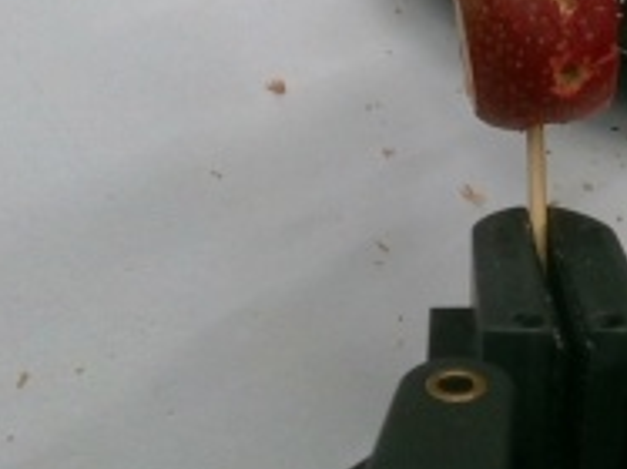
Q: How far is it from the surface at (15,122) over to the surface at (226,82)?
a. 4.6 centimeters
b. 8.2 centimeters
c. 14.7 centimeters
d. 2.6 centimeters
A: a
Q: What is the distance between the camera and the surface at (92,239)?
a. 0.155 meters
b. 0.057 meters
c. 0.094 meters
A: a
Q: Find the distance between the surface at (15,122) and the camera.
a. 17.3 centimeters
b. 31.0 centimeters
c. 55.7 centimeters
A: a
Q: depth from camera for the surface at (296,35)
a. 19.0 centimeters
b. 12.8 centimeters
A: a
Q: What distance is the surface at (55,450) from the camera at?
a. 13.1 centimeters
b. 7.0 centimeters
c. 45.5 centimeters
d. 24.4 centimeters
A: a
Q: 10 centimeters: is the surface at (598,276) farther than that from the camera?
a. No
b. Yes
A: a
